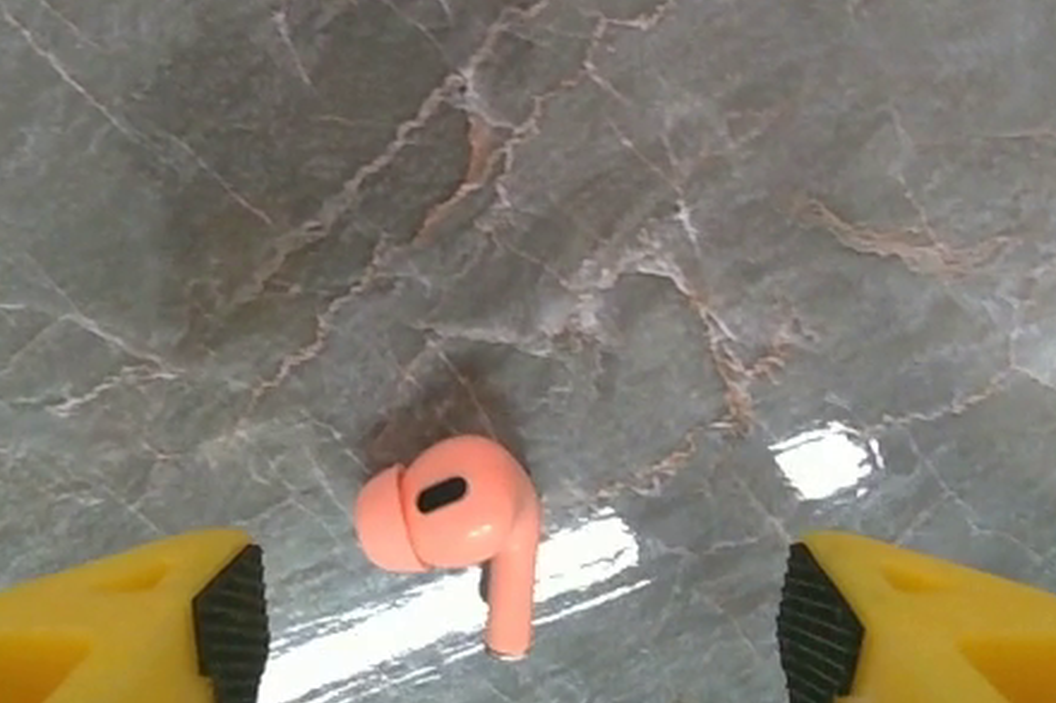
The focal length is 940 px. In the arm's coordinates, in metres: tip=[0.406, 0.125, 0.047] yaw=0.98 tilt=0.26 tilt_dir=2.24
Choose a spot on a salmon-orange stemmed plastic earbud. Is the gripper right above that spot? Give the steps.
Salmon-orange stemmed plastic earbud: at (459, 509)
Spot straight below the gripper: (512, 488)
Offset right in the image ≈ -0.006 m
Offset up in the image ≈ -0.002 m
Image right, in the arm's axes = (cos(yaw), sin(yaw)) = (cos(0.98), sin(0.98)) = (0.557, 0.830)
Image up, in the arm's axes = (-sin(yaw), cos(yaw)) = (-0.830, 0.557)
Move = offset right × image right + offset up × image up = -0.006 × (0.557, 0.830) + (-0.002) × (-0.830, 0.557) = (-0.002, -0.006) m
Goal = tip + move = (0.406, 0.125) + (-0.002, -0.006) = (0.404, 0.119) m
Distance to move = √((-0.002)² + (-0.006)²) = 0.006 m
Lined up (within 0.02 m)? 0.006 < 0.02, so yes
